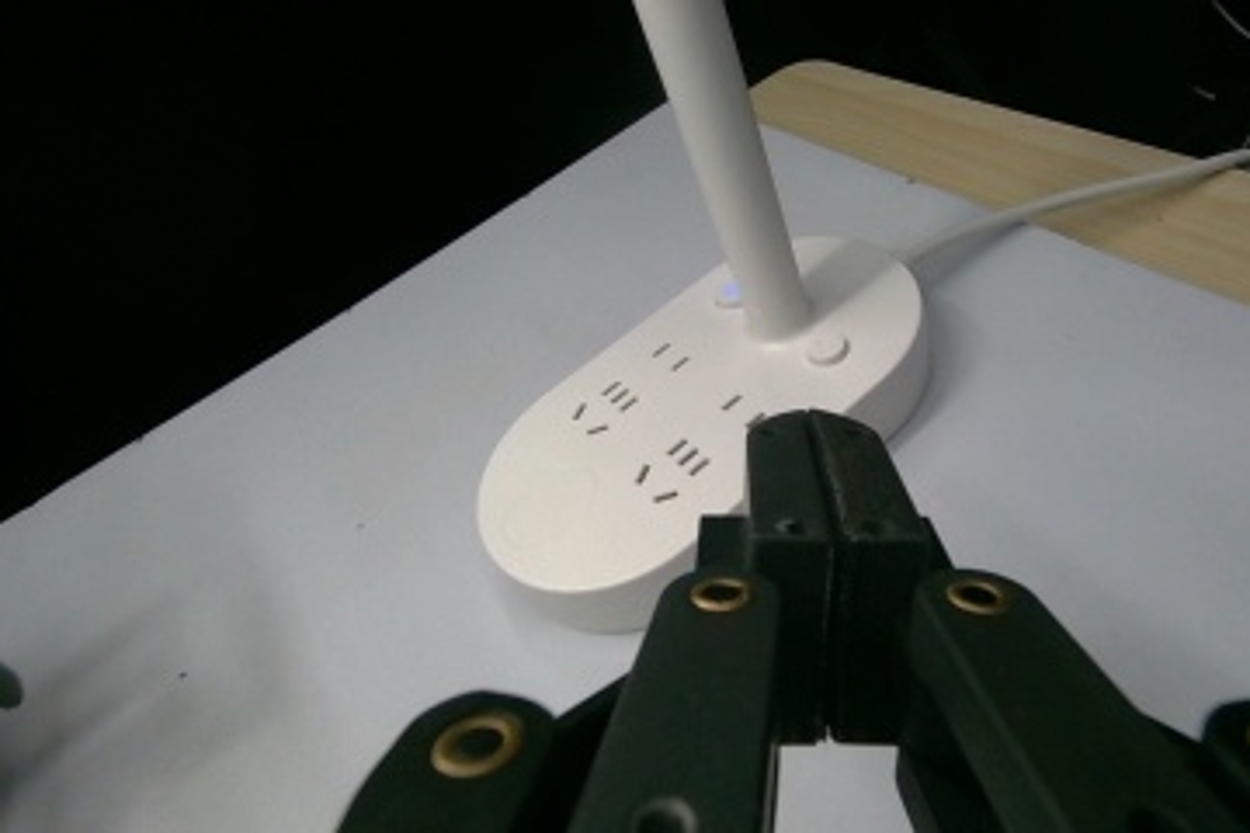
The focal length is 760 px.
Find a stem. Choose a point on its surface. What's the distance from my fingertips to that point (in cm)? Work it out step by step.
Where the fingertips would meet: pixel (787, 460), depth ≈ 11.2 cm
Stem: pixel (723, 157), depth ≈ 21.8 cm
Ahead = object depth − fingertip depth = 21.8 − 11.2 = 10.6 cm
Right of the fingertips ≈ -1.0 cm
Down from the fingertips ≈ -8.1 cm
Total distance = √(ahead² + right² + down²) = √(10.6² + (-1.0)² + (-8.1)²) = 13.4 cm
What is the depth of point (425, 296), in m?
0.424
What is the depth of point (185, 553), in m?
0.339
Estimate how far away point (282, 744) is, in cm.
25.7
